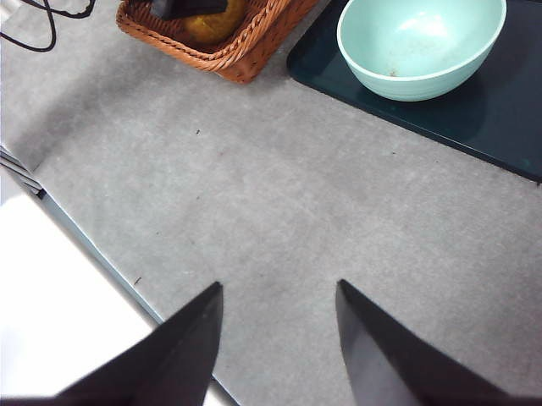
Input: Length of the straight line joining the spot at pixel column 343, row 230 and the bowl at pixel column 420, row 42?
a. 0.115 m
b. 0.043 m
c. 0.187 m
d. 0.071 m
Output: c. 0.187 m
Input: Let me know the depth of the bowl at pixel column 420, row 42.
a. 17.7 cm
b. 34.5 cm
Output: b. 34.5 cm
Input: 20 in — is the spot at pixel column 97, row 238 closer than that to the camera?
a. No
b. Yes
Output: b. Yes
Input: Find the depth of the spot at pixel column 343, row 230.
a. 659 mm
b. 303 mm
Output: b. 303 mm
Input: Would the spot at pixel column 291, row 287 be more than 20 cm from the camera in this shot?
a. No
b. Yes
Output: b. Yes
